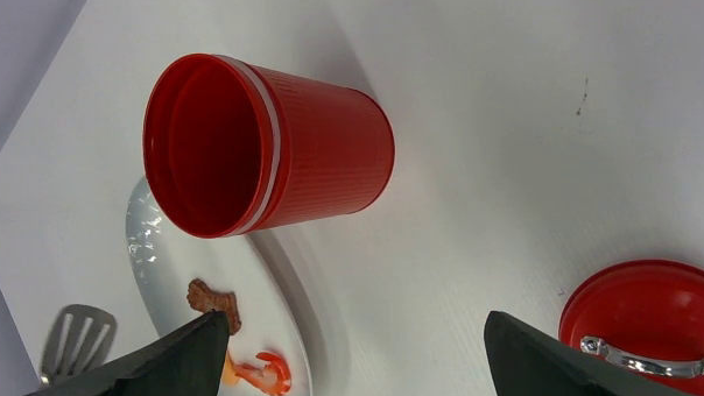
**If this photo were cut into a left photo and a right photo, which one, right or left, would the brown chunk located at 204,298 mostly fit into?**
Left

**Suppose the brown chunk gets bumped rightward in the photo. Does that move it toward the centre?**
Yes

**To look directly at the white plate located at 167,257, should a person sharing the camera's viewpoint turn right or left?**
Left

